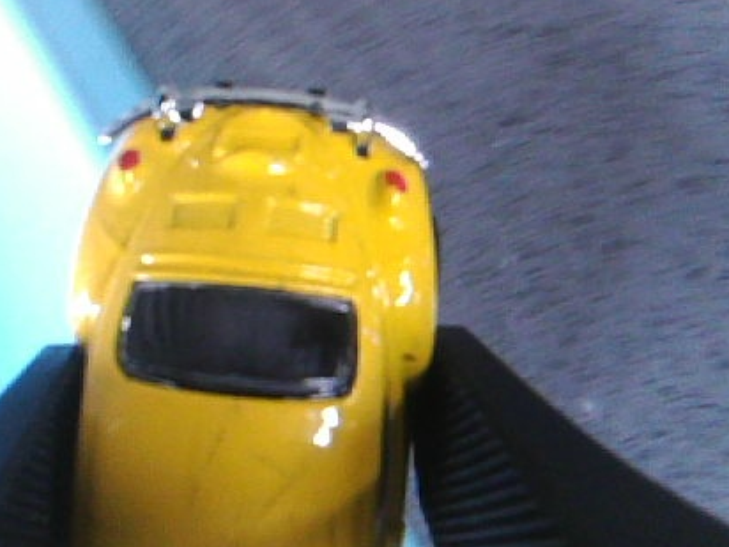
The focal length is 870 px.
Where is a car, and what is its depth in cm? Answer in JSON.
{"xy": [253, 282], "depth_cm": 9.8}
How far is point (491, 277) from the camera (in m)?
0.29
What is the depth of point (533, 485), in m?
0.08
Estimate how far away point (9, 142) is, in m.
0.34
